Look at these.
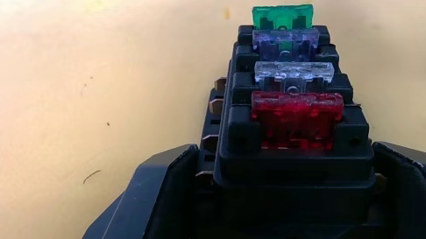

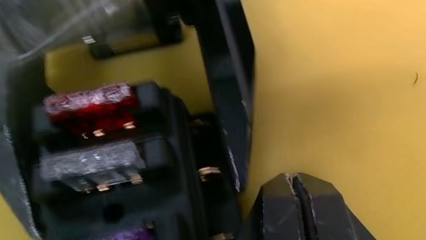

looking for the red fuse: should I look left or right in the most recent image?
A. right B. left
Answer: B
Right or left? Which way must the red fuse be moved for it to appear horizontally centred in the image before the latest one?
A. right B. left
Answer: B
